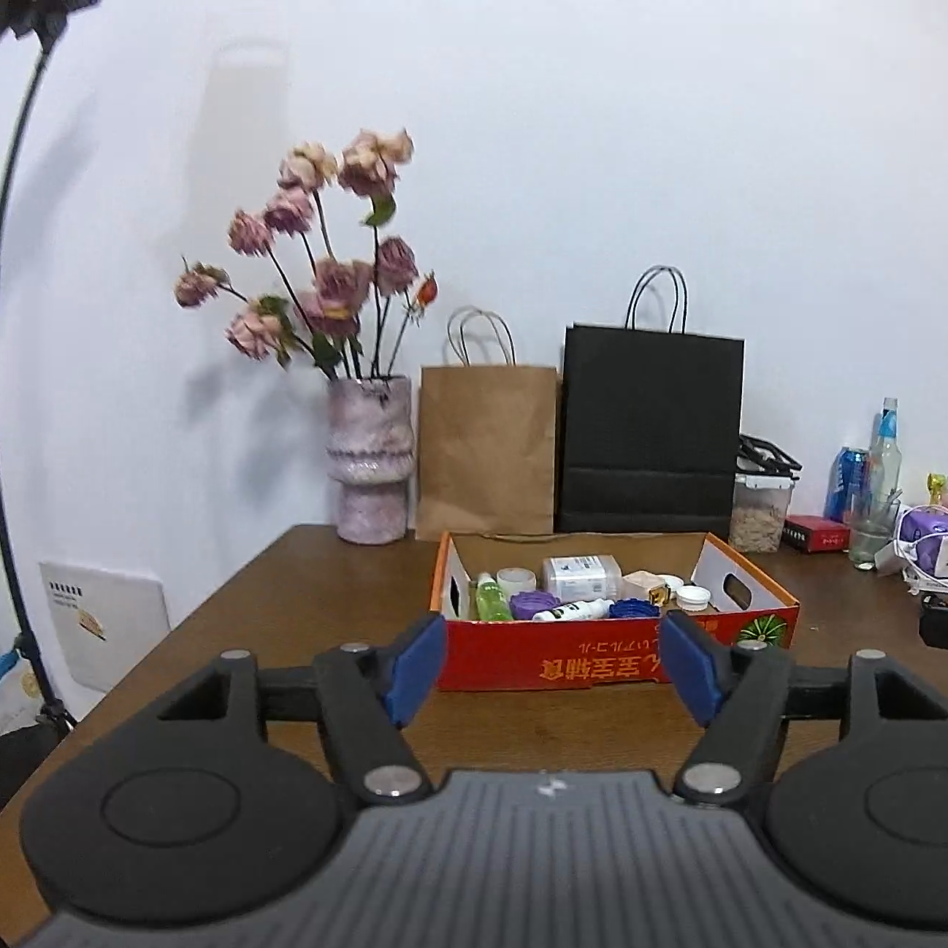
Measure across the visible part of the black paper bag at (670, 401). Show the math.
Physical size ~ 25.8 cm
Opposite edges: (563, 396), (741, 405)
Size in pixels = sqrt((741 - 563)**2 + (405 - 396)**2) = 178 px
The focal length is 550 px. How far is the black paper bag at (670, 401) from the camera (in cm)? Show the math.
Distance from the camera = focal length * physical size / size in pixels = 550 * 25.8 / 178 = 79.7 cm
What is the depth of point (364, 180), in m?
0.478
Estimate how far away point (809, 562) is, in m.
0.778
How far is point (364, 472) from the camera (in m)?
0.730
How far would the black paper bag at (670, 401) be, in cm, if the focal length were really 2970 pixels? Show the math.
Distance from the camera = focal length * physical size / size in pixels = 2970 * 25.8 / 178 = 430.5 cm
